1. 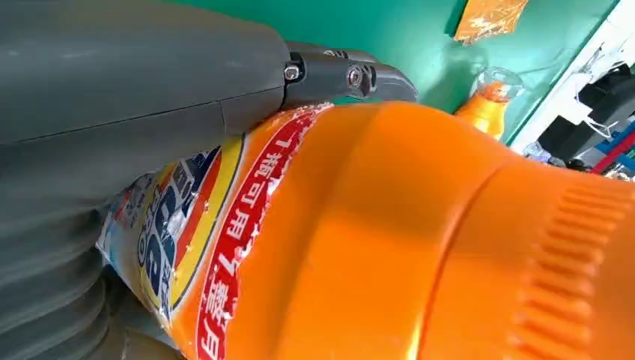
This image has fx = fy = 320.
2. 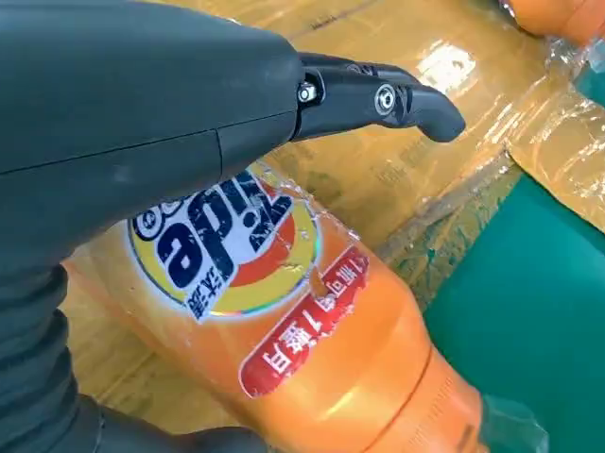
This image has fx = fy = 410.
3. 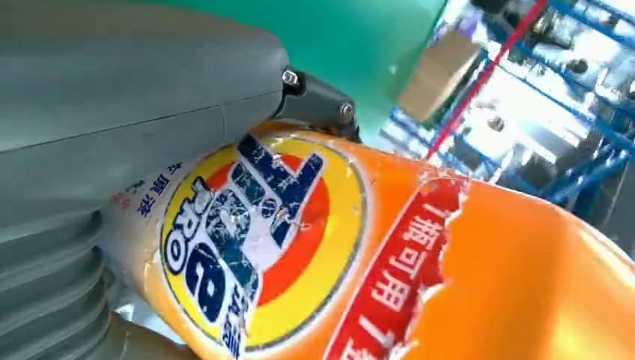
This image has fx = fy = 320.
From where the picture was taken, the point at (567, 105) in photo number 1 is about 68 cm away.
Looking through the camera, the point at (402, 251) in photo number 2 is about 22 cm away.
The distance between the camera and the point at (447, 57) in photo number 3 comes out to 86 cm.
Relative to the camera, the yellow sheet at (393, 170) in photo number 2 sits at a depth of 23 cm.
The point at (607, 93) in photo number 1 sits 73 cm from the camera.
